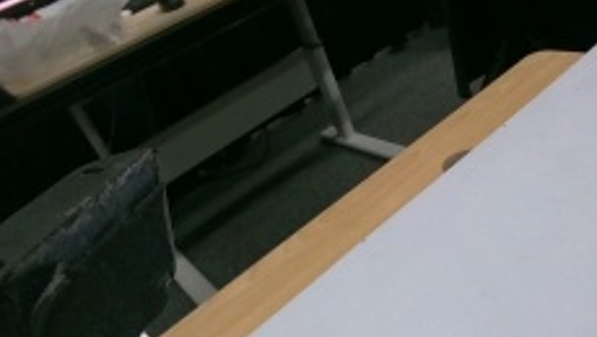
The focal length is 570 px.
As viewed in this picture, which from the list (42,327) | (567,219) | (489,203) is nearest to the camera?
(42,327)

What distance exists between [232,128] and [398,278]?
5.050 ft

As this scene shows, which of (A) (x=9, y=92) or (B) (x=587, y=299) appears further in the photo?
(A) (x=9, y=92)

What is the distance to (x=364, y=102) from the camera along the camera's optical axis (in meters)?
2.336

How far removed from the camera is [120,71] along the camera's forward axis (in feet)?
3.611

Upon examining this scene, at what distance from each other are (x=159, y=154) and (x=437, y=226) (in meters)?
1.455

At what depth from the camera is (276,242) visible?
173.5 centimetres

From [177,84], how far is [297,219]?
24.13 inches

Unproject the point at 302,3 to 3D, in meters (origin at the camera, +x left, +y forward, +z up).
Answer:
(-0.020, 1.837, 0.522)

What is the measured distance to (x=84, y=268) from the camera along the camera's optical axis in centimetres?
7.7

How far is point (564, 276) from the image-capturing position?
361 mm

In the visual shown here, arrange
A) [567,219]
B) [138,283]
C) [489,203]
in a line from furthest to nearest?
1. [489,203]
2. [567,219]
3. [138,283]

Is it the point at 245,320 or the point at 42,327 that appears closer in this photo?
the point at 42,327

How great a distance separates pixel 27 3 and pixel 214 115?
1.882 feet

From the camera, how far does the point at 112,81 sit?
1.098 meters

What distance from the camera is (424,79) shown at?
2.327 m

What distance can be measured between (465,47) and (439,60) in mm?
776

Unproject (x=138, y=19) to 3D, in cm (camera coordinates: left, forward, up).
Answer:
(35.7, 137.7, 34.0)

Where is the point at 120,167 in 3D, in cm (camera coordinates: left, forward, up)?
(2.7, 9.2, 0.0)

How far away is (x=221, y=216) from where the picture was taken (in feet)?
6.548

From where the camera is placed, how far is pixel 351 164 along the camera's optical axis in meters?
1.964

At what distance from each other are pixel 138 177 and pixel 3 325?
1.22 inches

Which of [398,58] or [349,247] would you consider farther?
[398,58]
